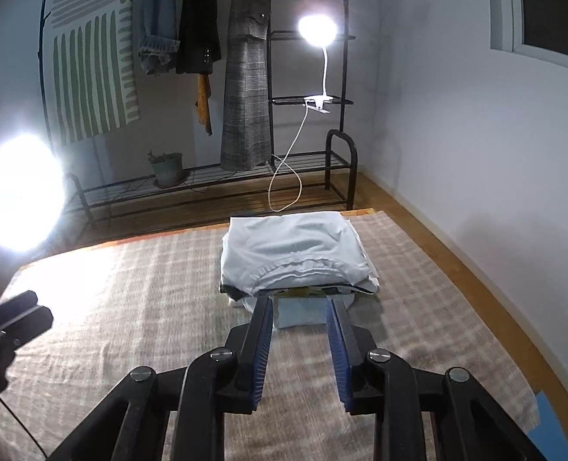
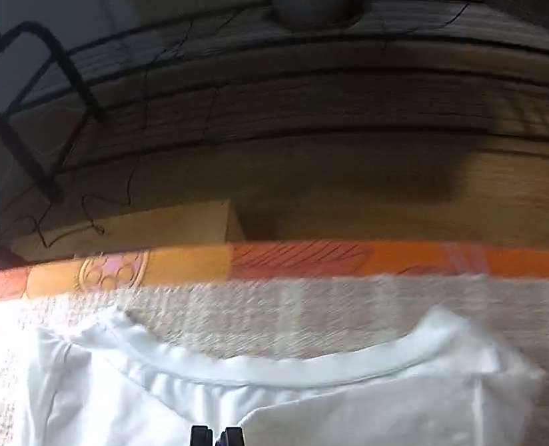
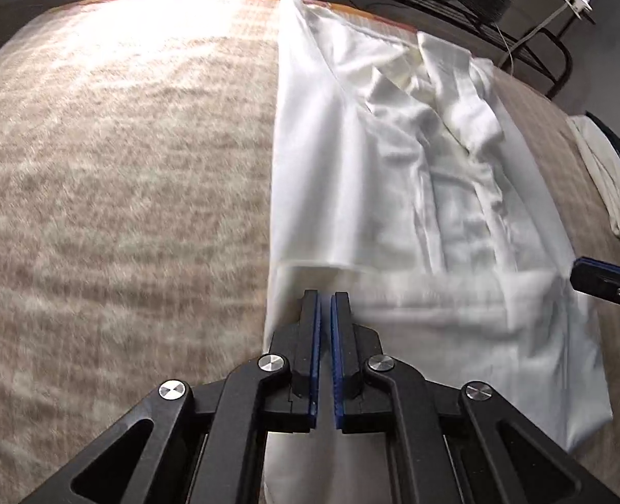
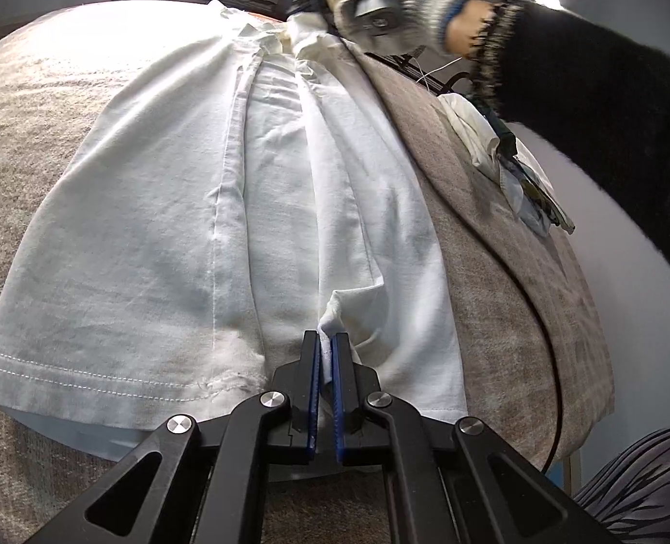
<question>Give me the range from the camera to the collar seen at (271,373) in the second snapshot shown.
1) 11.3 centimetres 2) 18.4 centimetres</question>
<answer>2)</answer>
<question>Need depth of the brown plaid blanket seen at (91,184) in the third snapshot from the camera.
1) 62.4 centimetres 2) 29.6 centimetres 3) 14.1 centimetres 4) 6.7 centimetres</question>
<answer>3)</answer>
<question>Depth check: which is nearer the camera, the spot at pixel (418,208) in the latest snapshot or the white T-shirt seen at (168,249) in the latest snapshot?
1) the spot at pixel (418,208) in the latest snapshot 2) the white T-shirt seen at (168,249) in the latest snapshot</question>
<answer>2)</answer>
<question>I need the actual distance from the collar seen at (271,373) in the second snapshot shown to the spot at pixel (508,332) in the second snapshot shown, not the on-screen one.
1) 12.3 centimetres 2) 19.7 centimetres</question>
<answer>1)</answer>
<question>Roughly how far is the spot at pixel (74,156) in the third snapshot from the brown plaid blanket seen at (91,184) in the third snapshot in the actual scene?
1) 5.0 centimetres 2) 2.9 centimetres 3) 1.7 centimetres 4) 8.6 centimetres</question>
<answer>2)</answer>
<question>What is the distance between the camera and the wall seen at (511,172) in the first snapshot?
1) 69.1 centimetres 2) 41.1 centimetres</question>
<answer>1)</answer>
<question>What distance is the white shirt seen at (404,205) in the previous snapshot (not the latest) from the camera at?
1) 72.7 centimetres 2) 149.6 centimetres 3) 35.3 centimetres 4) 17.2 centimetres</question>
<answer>4)</answer>
